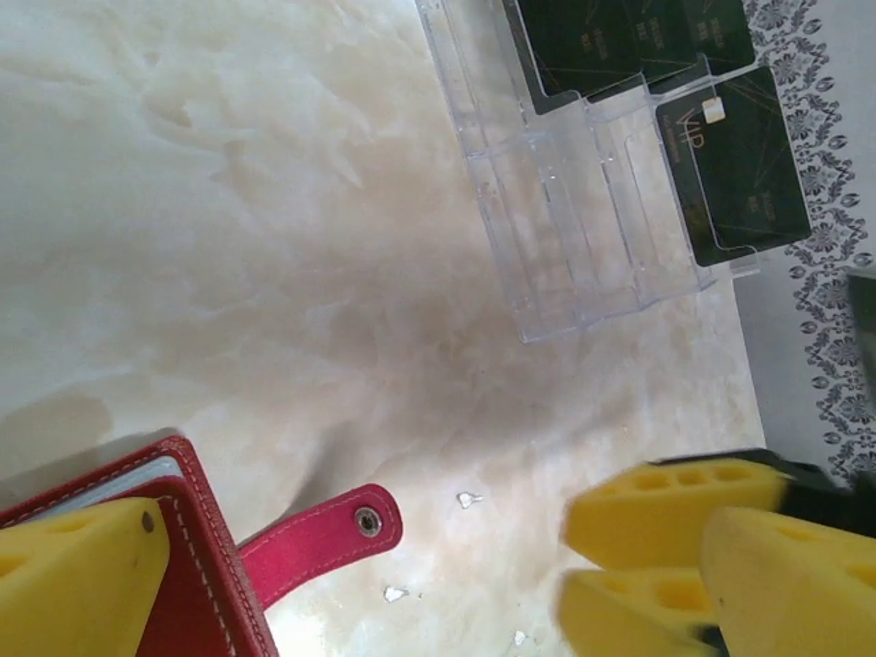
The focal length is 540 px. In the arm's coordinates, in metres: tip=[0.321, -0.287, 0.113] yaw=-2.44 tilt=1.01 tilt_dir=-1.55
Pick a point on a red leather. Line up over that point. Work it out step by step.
Red leather: at (320, 539)
Spot straight below the gripper: (206, 506)
Offset right in the picture ≈ 0.033 m
Offset up in the picture ≈ -0.010 m
Picture right, in the arm's axes = (cos(yaw), sin(yaw)) = (cos(-2.44), sin(-2.44)) = (-0.764, -0.645)
Picture up, in the arm's axes = (-sin(yaw), cos(yaw)) = (0.645, -0.764)
Move = offset right * picture right + offset up * picture up = 0.033 * (-0.764, -0.645) + (-0.010) * (0.645, -0.764) = (-0.032, -0.014) m
New position = tip + move = (0.321, -0.287) + (-0.032, -0.014) = (0.289, -0.301) m
Length of the move = sqrt((-0.032)^2 + (-0.014)^2) = 0.035 m
Lined up already (within 0.02 m)? 0.035 >= 0.02, so no
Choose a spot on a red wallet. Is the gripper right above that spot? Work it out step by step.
Red wallet: at (216, 589)
Spot straight below the gripper: (206, 506)
Offset right in the picture ≈ -0.004 m
Offset up in the picture ≈ -0.019 m
Picture right, in the arm's axes = (cos(yaw), sin(yaw)) = (cos(-2.44), sin(-2.44)) = (-0.764, -0.645)
Picture up, in the arm's axes = (-sin(yaw), cos(yaw)) = (0.645, -0.764)
Move = offset right * picture right + offset up * picture up = -0.004 * (-0.764, -0.645) + (-0.019) * (0.645, -0.764) = (-0.009, 0.017) m
New position = tip + move = (0.321, -0.287) + (-0.009, 0.017) = (0.312, -0.270) m
Length of the move = sqrt((-0.009)^2 + 0.017^2) = 0.019 m
Lined up (within 0.02 m)? 0.019 < 0.02, so yes
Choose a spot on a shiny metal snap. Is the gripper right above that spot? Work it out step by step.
Shiny metal snap: at (370, 523)
Spot straight below the gripper: (206, 506)
Offset right in the picture ≈ 0.041 m
Offset up in the picture ≈ -0.004 m
Picture right, in the arm's axes = (cos(yaw), sin(yaw)) = (cos(-2.44), sin(-2.44)) = (-0.764, -0.645)
Picture up, in the arm's axes = (-sin(yaw), cos(yaw)) = (0.645, -0.764)
Move = offset right * picture right + offset up * picture up = 0.041 * (-0.764, -0.645) + (-0.004) * (0.645, -0.764) = (-0.034, -0.023) m
New position = tip + move = (0.321, -0.287) + (-0.034, -0.023) = (0.287, -0.310) m
Length of the move = sqrt((-0.034)^2 + (-0.023)^2) = 0.041 m
Lined up (within 0.02 m)? 0.041 >= 0.02, so no
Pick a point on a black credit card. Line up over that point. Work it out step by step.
Black credit card: at (728, 149)
Spot straight below the gripper: (206, 506)
Offset right in the picture ≈ 0.198 m
Offset up in the picture ≈ 0.168 m
Picture right, in the arm's axes = (cos(yaw), sin(yaw)) = (cos(-2.44), sin(-2.44)) = (-0.764, -0.645)
Picture up, in the arm's axes = (-sin(yaw), cos(yaw)) = (0.645, -0.764)
Move = offset right * picture right + offset up * picture up = 0.198 * (-0.764, -0.645) + 0.168 * (0.645, -0.764) = (-0.043, -0.256) m
New position = tip + move = (0.321, -0.287) + (-0.043, -0.256) = (0.278, -0.543) m
Length of the move = sqrt((-0.043)^2 + (-0.256)^2) = 0.260 m
Lined up already (within 0.02 m)? 0.260 >= 0.02, so no
